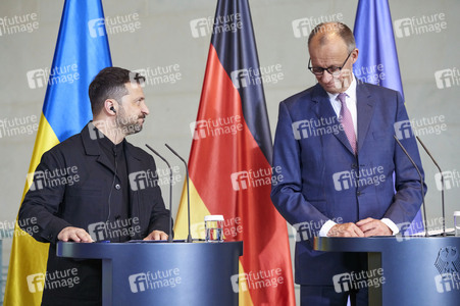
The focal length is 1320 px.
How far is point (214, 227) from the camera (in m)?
4.84
